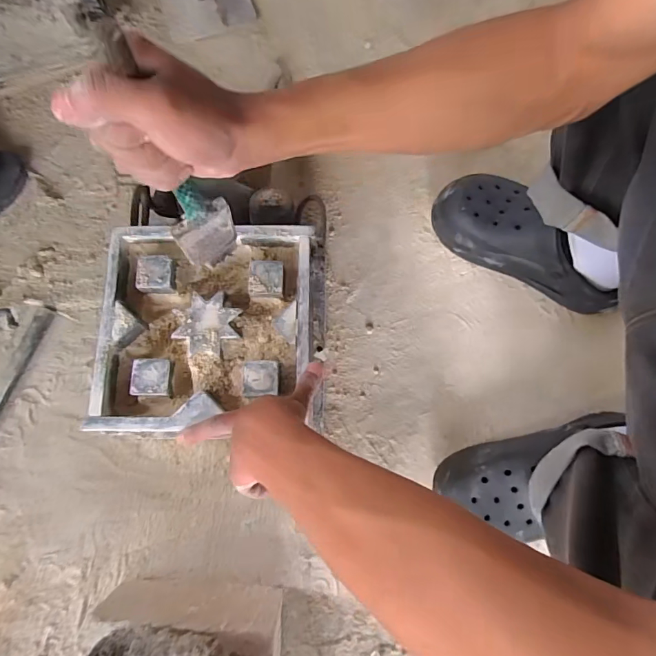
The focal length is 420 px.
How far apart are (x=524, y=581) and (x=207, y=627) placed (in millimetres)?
398

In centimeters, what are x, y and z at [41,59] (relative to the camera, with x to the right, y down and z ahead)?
(-44.6, -41.8, 65.4)

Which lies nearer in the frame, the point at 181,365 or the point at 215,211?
the point at 215,211

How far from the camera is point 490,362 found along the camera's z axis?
575 millimetres

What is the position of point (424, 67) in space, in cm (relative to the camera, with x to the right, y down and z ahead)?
(6.3, -17.1, 27.5)

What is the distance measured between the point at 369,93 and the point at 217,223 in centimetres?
17.4

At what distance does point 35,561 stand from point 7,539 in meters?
0.046

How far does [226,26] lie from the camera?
0.673 m

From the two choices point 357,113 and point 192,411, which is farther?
point 192,411

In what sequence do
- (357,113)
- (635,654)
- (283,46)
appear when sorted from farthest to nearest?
1. (283,46)
2. (357,113)
3. (635,654)

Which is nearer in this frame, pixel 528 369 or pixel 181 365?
pixel 181 365

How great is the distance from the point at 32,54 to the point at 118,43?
63.5 cm

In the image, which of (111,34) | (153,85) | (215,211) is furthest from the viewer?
(215,211)

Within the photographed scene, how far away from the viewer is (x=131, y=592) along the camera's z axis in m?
0.477

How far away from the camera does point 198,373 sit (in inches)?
17.85

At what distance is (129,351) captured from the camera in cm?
47.3

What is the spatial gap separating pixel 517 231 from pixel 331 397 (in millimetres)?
320

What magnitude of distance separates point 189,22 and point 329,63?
0.781 feet

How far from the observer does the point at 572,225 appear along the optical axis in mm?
459

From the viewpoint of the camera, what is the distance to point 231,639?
0.418 meters

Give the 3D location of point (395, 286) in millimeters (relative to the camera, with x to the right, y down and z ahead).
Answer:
(97, -60, 601)

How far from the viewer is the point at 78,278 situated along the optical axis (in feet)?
1.963

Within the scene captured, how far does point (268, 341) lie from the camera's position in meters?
0.466
